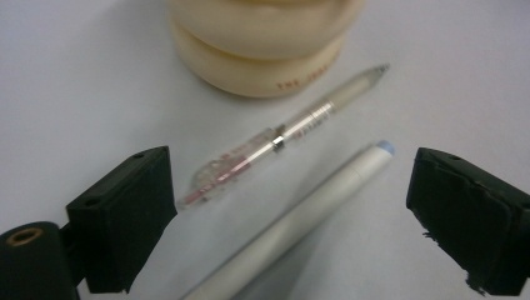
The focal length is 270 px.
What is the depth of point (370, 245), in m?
0.139
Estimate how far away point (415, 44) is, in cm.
18.9
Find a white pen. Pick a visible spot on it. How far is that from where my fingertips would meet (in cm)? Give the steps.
Where the fingertips would meet: pixel (288, 168), depth ≈ 11.4 cm
White pen: pixel (226, 280), depth ≈ 12.7 cm
Ahead = object depth - fingertip depth = 12.7 - 11.4 = 1.3 cm
Right of the fingertips ≈ -2.7 cm
Down from the fingertips ≈ 5.4 cm
Straight-line distance = √(ahead² + right² + down²) = √(1.3² + (-2.7)² + 5.4²) = 6.2 cm
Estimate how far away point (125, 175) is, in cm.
7.5
